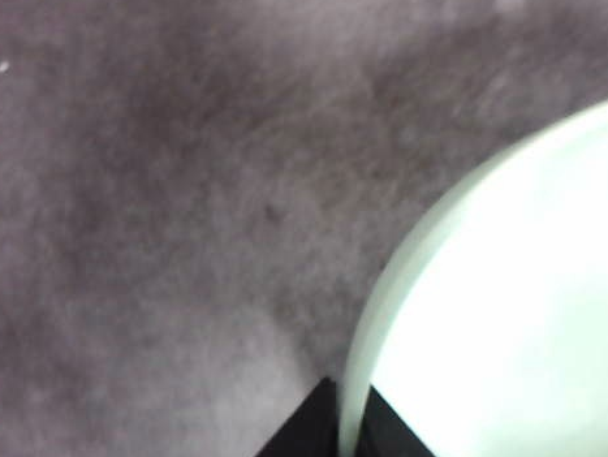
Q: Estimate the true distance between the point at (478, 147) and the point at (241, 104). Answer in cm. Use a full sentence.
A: The direct distance between the point at (478, 147) and the point at (241, 104) works out to 6.2 cm.
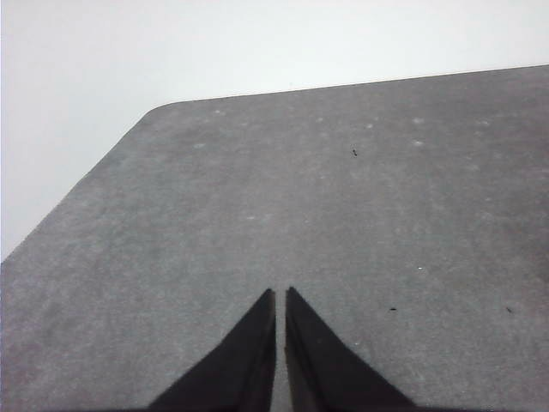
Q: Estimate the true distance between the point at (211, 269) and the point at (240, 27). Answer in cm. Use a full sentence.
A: The direct distance between the point at (211, 269) and the point at (240, 27) works out to 49.3 cm.
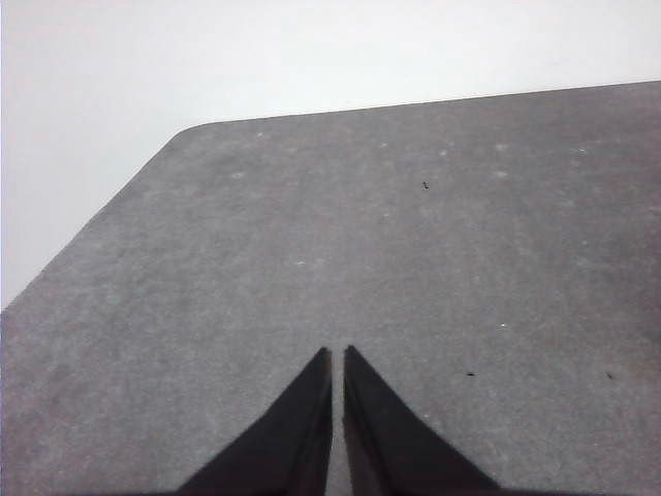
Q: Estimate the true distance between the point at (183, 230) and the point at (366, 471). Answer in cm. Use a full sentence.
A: The direct distance between the point at (183, 230) and the point at (366, 471) works out to 39.4 cm.
